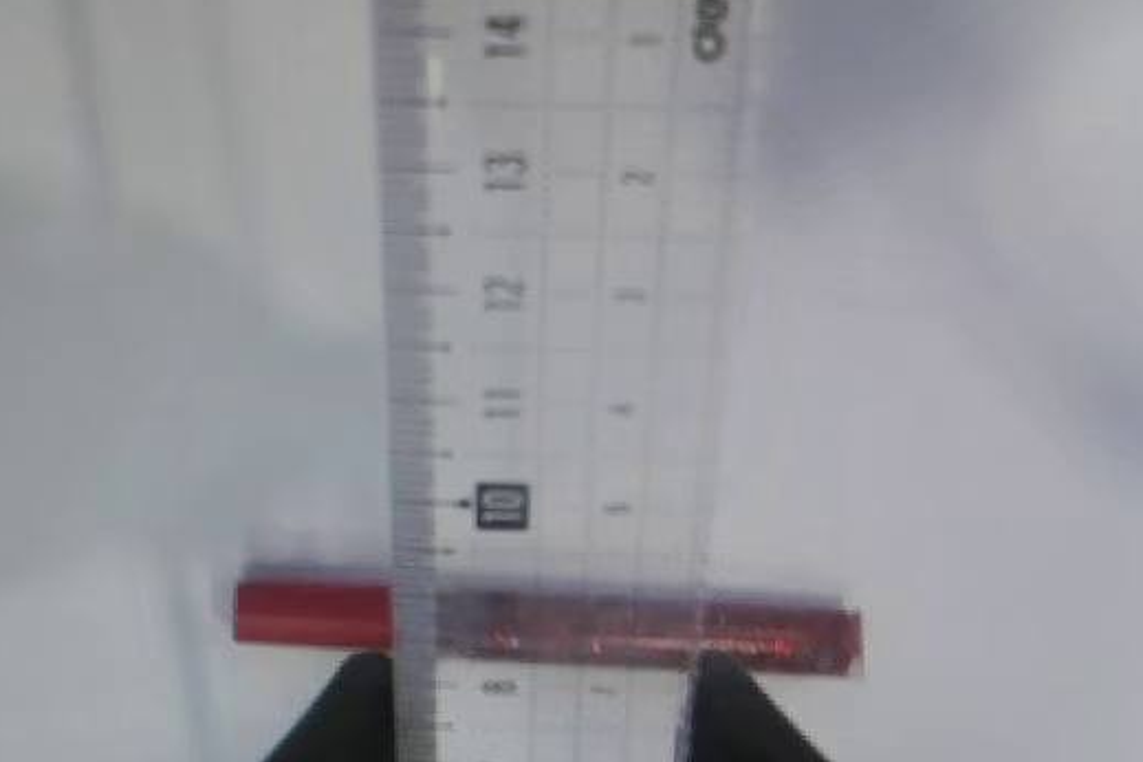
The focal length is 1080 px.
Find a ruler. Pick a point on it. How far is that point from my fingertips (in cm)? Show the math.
Where the fingertips would meet: at (542, 731), depth: about 12.0 cm
Ruler: at (560, 91), depth: about 9.2 cm
Ahead = object depth - fingertip depth = 9.2 - 12.0 = -2.8 cm
Right of the fingertips: about 0.1 cm
Down from the fingertips: about -6.2 cm
Total distance = sqrt(ahead^2 + right^2 + down^2) = sqrt((-2.8)^2 + 0.1^2 + (-6.2)^2) = 6.8 cm
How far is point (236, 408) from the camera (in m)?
0.204
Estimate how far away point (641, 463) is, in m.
0.105
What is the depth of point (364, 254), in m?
0.203
